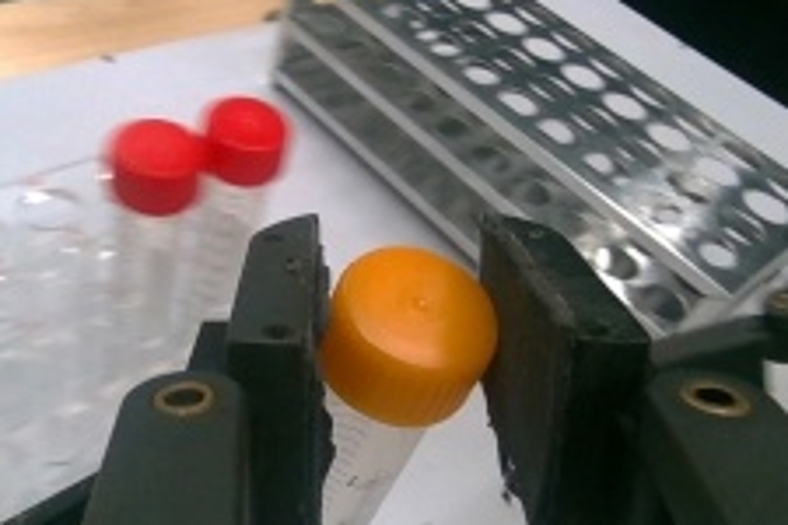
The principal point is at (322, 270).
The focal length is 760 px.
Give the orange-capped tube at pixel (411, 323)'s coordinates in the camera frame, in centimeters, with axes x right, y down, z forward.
(1.2, 0.7, 9.9)
